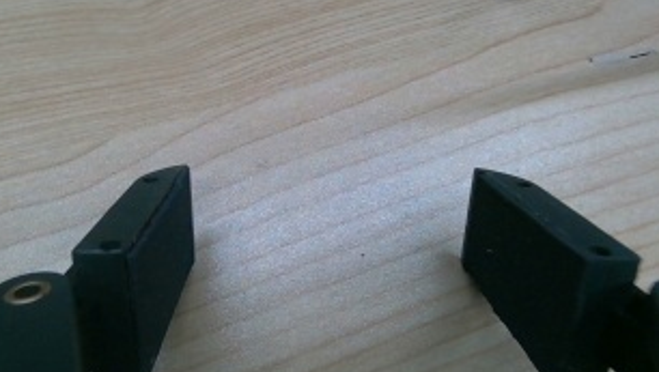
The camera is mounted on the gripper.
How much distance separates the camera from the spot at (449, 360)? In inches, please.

It's 4.1 in away.

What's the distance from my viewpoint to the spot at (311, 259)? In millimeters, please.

It's 111 mm away.

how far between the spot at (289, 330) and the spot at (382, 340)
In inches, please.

approx 0.8 in

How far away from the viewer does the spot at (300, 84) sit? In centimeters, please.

Maybe 13.5 cm.

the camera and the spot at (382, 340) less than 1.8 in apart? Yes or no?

no

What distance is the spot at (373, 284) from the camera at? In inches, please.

It's about 4.3 in away.

